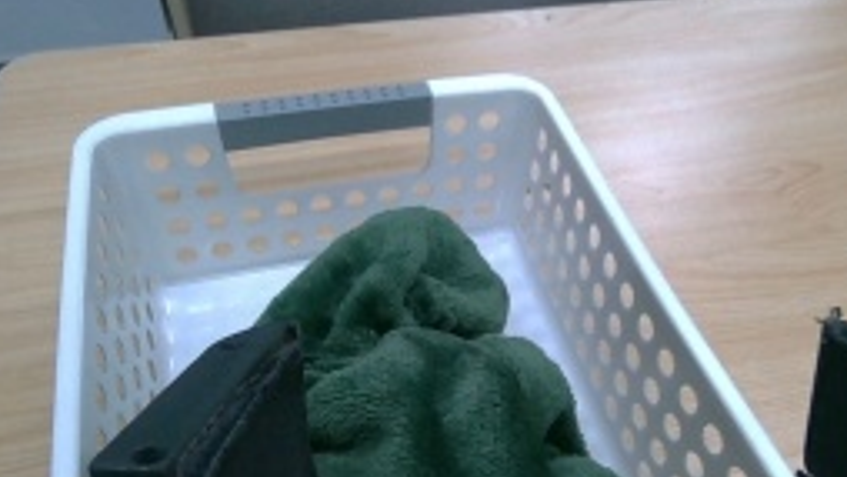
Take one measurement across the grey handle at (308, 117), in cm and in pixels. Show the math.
Real size ≈ 7.7 cm
Opposite edges: (222, 127), (431, 104)
Apparent size = √((431 − 222)² + (127 − 104)²) = 210 px
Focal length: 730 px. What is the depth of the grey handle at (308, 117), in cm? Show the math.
Distance = focal length × real size / apparent size = 730 × 7.7 / 210 = 26.8 cm
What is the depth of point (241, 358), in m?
0.09
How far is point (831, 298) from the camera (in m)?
0.33
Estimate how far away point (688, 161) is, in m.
0.39
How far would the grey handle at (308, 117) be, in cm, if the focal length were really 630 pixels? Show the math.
Distance = focal length × real size / apparent size = 630 × 7.7 / 210 = 23.1 cm
